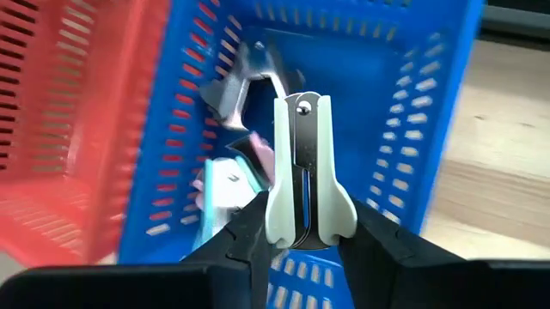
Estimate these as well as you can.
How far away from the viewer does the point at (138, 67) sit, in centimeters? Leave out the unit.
10.3

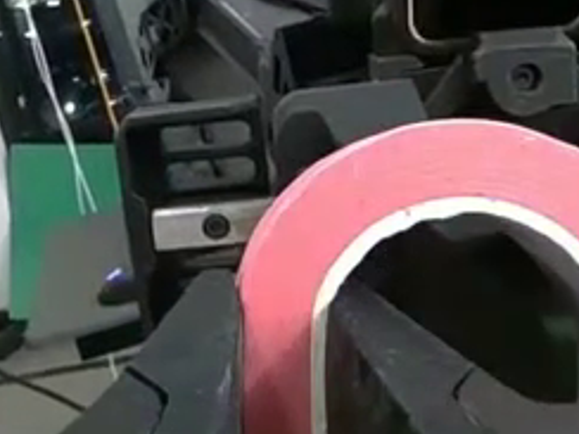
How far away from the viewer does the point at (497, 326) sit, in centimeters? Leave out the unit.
11.4

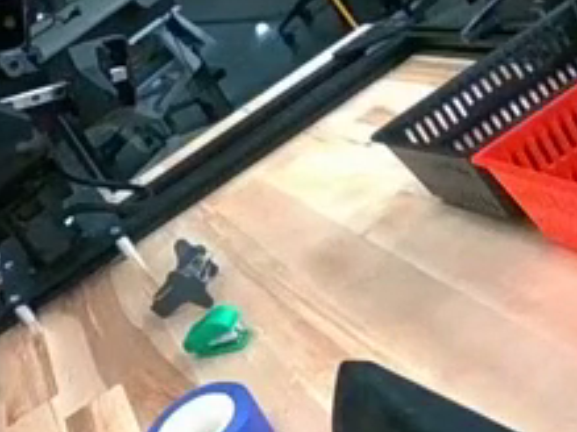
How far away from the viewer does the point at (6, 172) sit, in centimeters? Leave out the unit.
69.8

